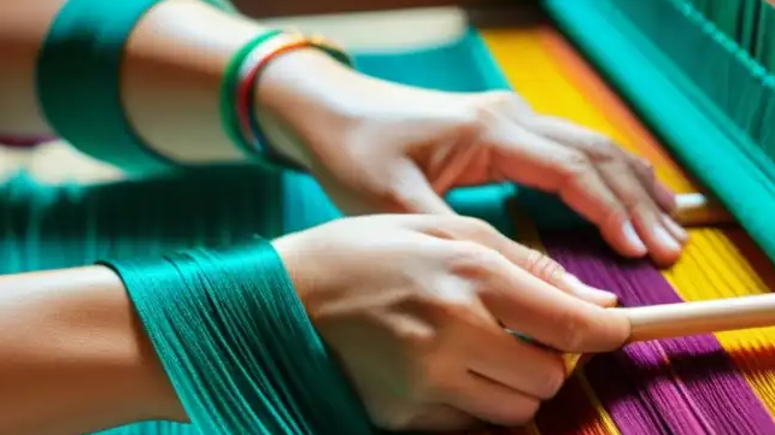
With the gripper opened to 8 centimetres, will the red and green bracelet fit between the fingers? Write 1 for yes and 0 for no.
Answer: 1
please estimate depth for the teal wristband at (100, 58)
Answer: Roughly 82.0 centimetres
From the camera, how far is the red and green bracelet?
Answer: Roughly 80.0 centimetres
